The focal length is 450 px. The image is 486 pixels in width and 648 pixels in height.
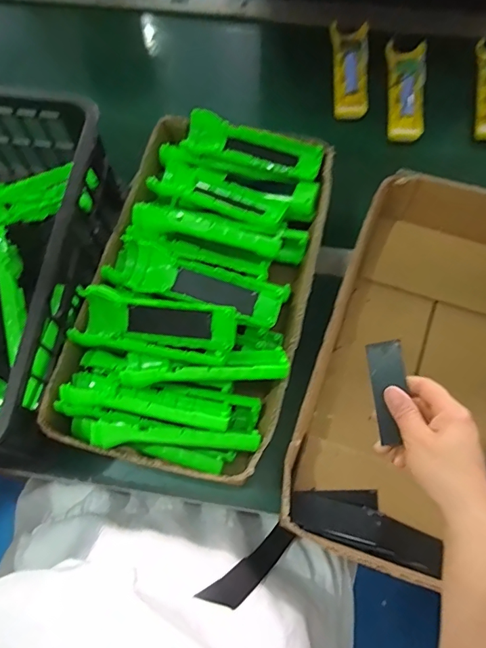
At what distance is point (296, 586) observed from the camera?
437mm

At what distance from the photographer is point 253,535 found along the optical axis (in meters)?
0.531

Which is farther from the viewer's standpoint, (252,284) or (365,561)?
(252,284)

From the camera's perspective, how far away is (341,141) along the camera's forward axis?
2.594 feet

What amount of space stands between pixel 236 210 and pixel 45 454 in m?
0.346

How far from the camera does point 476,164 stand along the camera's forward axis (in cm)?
72.0

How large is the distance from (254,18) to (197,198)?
44.5 centimetres

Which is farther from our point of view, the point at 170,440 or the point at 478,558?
the point at 170,440

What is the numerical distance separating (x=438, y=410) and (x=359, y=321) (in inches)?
7.99

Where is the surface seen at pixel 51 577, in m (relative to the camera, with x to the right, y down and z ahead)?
(-0.122, 0.162, 0.267)

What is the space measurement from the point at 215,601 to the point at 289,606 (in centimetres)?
9.8

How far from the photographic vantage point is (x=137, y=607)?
259 millimetres

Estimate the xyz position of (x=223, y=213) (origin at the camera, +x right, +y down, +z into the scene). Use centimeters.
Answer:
(-2.4, -12.6, 54.0)

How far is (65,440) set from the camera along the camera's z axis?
1.398 feet

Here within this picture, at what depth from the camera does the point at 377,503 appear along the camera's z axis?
0.463m

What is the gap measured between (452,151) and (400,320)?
0.339 metres

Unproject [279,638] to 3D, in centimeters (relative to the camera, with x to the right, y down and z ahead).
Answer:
(2.9, 25.1, 33.4)

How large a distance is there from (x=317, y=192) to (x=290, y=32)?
1.111ft

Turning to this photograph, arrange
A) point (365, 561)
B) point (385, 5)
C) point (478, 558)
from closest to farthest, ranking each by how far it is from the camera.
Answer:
point (478, 558) < point (365, 561) < point (385, 5)

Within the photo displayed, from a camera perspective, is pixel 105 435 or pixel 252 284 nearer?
pixel 105 435

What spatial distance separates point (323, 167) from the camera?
56.2 cm

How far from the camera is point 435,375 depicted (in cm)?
53.2

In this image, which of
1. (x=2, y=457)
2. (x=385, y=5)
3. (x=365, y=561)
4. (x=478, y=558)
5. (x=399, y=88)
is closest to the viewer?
(x=478, y=558)
